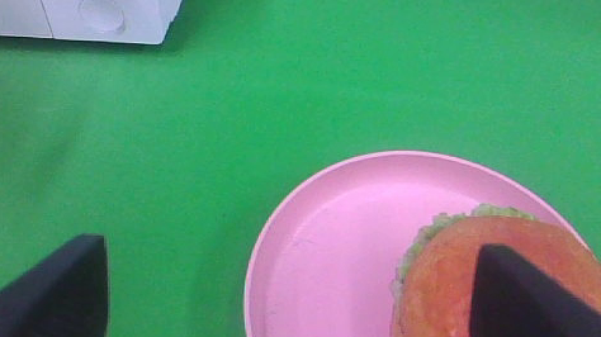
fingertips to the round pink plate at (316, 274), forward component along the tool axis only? 0.213 m.
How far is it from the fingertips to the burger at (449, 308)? 0.177 m.
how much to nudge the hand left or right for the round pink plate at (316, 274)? 0.016 m to the right.
